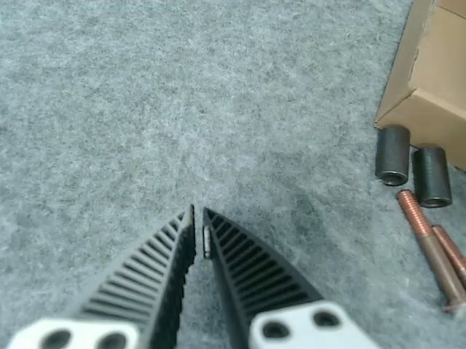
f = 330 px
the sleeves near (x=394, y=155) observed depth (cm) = 19.3
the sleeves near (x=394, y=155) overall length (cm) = 3.8
